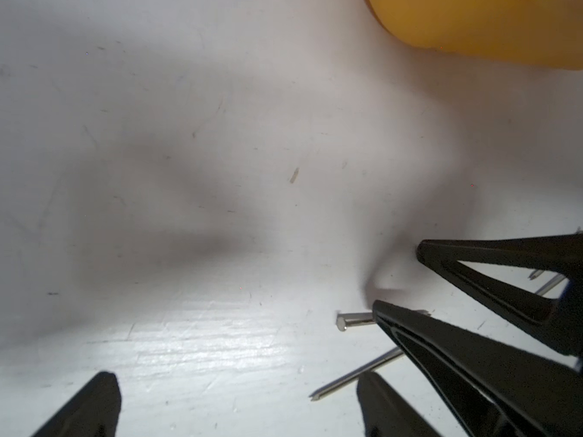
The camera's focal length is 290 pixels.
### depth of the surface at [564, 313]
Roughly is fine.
approx. 14 centimetres

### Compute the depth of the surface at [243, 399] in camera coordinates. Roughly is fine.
approx. 14 centimetres

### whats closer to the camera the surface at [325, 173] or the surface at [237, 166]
the surface at [237, 166]

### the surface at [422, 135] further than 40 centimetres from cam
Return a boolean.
false

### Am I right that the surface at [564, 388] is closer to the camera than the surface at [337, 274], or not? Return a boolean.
true

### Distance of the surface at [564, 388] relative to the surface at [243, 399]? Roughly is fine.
approx. 12 centimetres

